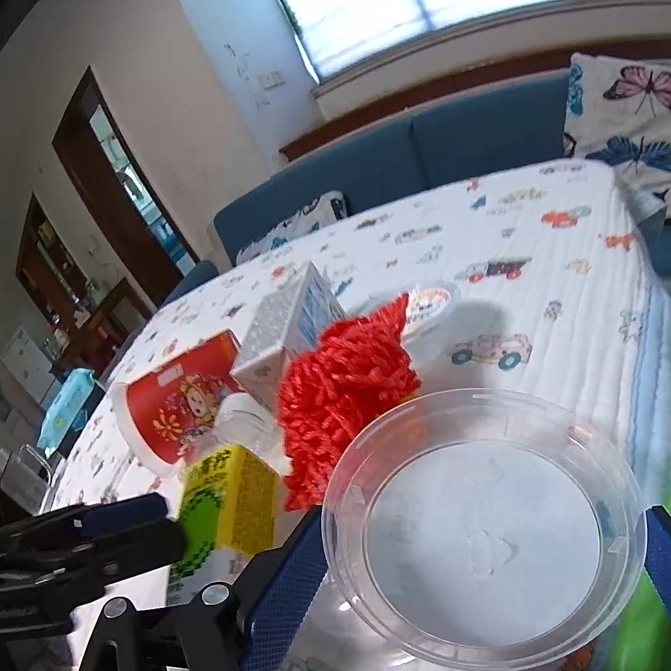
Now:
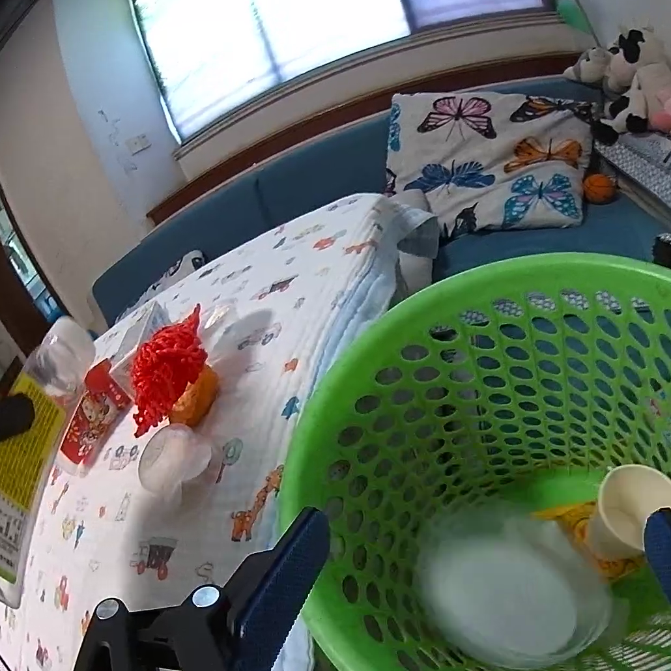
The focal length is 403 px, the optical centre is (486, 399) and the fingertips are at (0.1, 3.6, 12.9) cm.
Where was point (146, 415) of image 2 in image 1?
[312, 482]
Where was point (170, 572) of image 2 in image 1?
out of view
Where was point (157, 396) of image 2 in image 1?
[333, 458]
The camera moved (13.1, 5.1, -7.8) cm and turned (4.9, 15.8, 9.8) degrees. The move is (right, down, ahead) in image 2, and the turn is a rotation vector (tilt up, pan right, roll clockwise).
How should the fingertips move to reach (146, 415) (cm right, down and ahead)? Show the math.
In image 1: (312, 482)
Lens distortion: noticeable, but triangulation still works here
Without the rotation = (312, 482) rotated by (-4.9, -15.8, -9.8) degrees = (176, 583)
Disparity in y = 583 − 415 = 168 px
Pixels from centre = 583 − 399 = 184 px
Depth = (focal length × move down − pixels from centre × move ahead) / disparity = (403 × 5.1 − 184 × (-7.8)) / 168 = (2055.3 − (-1435.2)) / 168 = 3490.5 / 168 = 20.8 cm
Right of the camera ≈ -24.0 cm
Down from the camera ≈ 1.2 cm
Offset = (right, down, depth) − fingertips = (-24.0, 1.2, 20.8) − (0.1, 3.6, 12.9) = (-24.1, -2.4, 7.9) cm
Between the fingers? no
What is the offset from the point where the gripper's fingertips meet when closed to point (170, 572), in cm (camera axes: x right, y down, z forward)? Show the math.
In image 1: out of view, so can't triangulate
Depth ≈ 16.6 cm
Right of the camera ≈ -18.8 cm
Down from the camera ≈ 10.3 cm
Offset = (right, down, depth) − fingertips = (-18.8, 10.3, 16.6) − (0.1, 3.6, 12.9) = (-18.9, 6.7, 3.7) cm
Between the fingers? no
